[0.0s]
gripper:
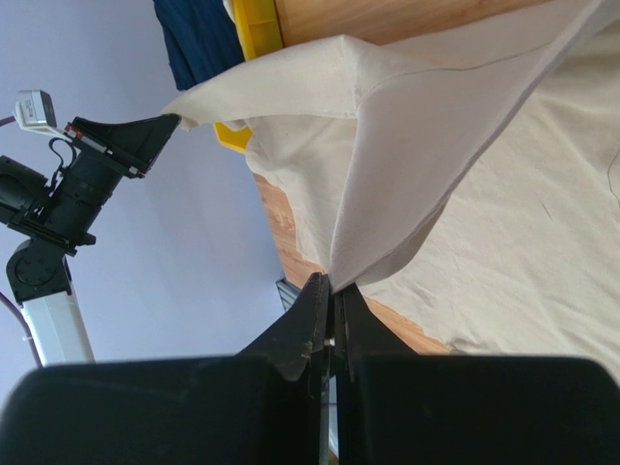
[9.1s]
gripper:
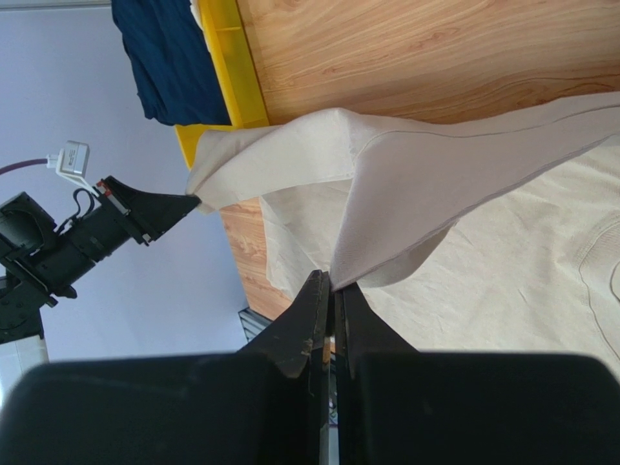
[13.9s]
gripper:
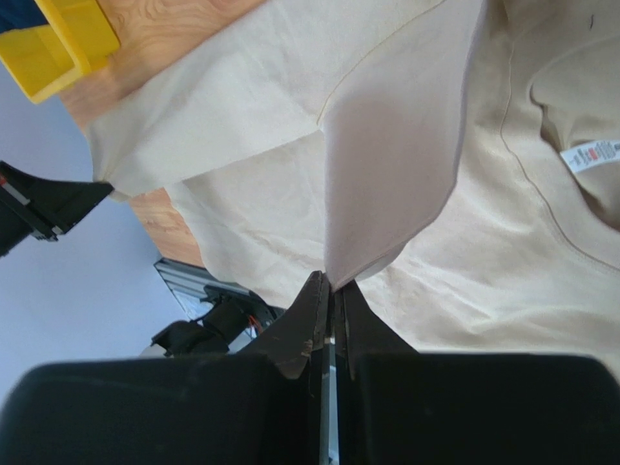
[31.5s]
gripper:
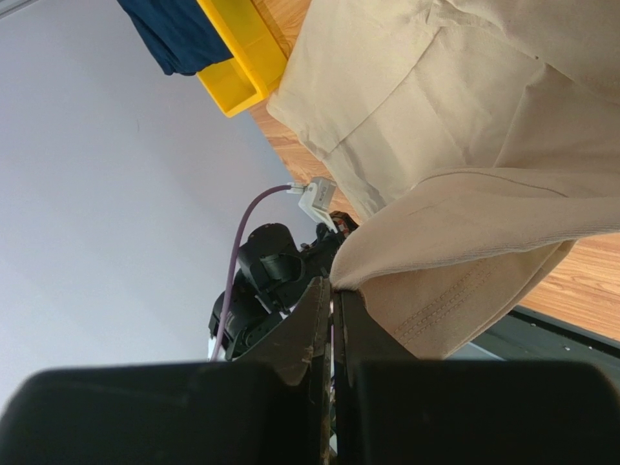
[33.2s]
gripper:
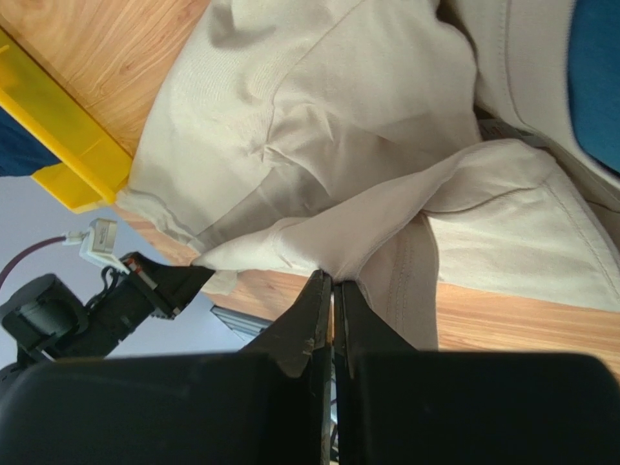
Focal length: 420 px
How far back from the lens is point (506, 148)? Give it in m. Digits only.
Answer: 0.174
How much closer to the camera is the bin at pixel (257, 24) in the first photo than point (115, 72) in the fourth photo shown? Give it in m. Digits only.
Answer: 0.293
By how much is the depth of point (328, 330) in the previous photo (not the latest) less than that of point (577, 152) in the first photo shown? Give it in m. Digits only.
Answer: 0.184
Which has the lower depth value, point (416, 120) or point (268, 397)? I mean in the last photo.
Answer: point (268, 397)
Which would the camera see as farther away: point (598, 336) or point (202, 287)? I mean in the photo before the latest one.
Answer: point (202, 287)
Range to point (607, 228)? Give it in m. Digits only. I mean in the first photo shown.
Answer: 0.281
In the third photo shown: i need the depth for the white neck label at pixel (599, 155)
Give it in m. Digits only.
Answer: 0.234
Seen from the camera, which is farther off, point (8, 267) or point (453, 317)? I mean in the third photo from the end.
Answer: point (8, 267)
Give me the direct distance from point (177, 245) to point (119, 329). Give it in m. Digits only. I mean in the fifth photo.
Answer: 0.246
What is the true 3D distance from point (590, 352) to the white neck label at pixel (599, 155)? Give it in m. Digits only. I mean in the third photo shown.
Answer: 0.176
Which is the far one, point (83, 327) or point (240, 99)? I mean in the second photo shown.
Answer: point (83, 327)
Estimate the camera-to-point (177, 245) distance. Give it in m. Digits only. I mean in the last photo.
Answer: 0.747
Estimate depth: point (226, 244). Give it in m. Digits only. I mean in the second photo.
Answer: 1.019
